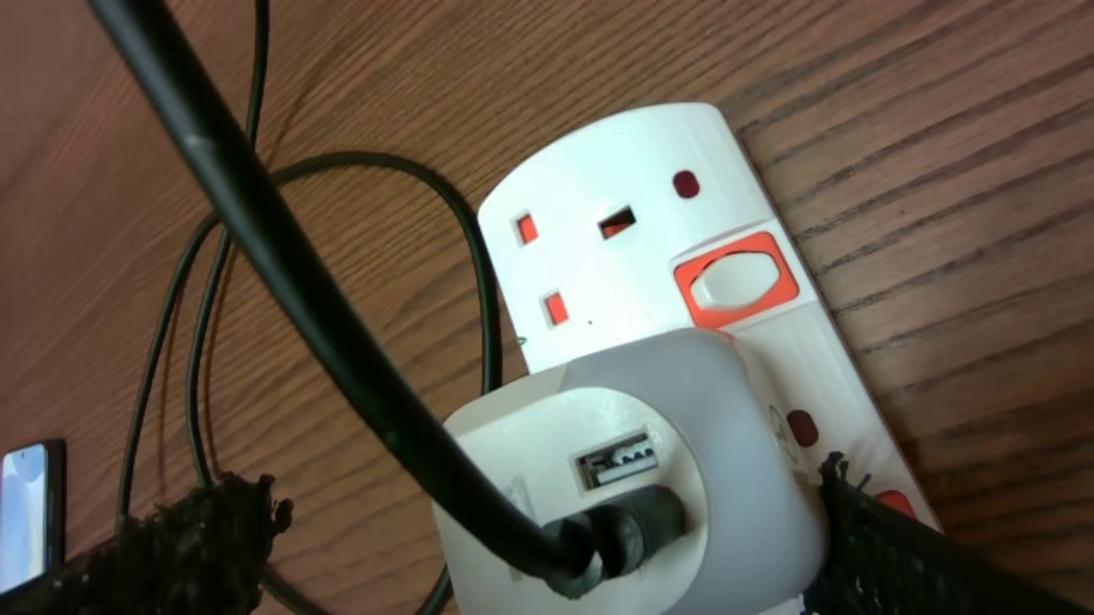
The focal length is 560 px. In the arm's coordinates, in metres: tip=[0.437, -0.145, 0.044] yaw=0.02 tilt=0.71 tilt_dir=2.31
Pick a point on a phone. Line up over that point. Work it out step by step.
Phone: at (31, 487)
Going straight down, the gripper lands at: (540, 508)
Offset right in the image ≈ -0.384 m
Offset up in the image ≈ -0.055 m (as if seen from straight overhead; perspective puts the point's pixel above the landing spot)
Image right, in the arm's axes = (cos(yaw), sin(yaw)) = (cos(0.02), sin(0.02)) = (1.000, 0.020)
Image up, in the arm's axes = (-sin(yaw), cos(yaw)) = (-0.020, 1.000)
Move = offset right · image right + offset up · image up = -0.384 · (1.000, 0.020) + (-0.055) · (-0.020, 1.000) = (-0.383, -0.063) m
Target = tip + move = (0.437, -0.145) + (-0.383, -0.063) = (0.054, -0.208) m
Length of the move = √((-0.383)² + (-0.063)²) = 0.388 m
Lined up before moving (within 0.02 m)? 0.388 ≥ 0.02, so no
